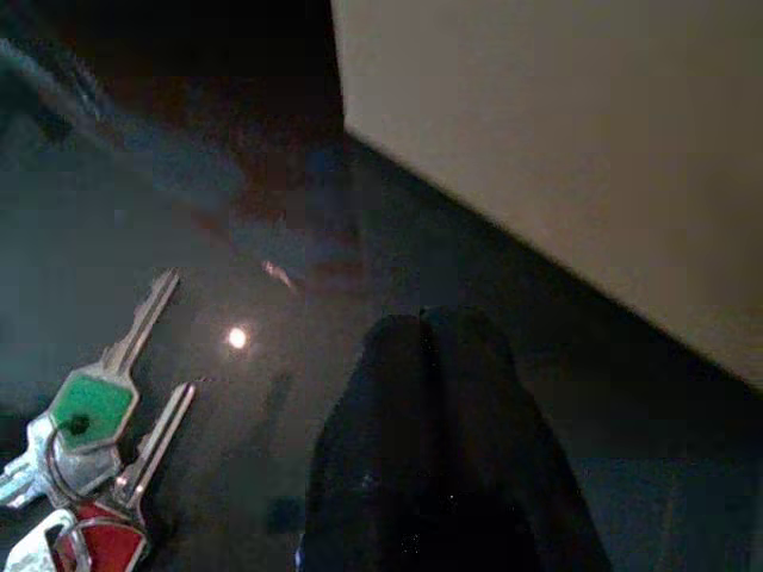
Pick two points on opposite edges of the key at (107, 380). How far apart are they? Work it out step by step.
Real span ~ 5.7 cm
Opposite edges: (68, 450), (171, 270)
Apparent span = sqrt((171 - 68)**2 + (450 - 270)**2) = 207 px
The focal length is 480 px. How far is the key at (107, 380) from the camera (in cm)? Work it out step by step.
Distance from the camera = focal length * real span / apparent span = 480 * 5.7 / 207 = 13.2 cm
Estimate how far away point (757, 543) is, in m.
0.122
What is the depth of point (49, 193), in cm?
16.0
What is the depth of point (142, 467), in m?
0.131
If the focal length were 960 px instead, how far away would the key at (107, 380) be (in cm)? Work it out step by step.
Distance from the camera = focal length * real span / apparent span = 960 * 5.7 / 207 = 26.4 cm
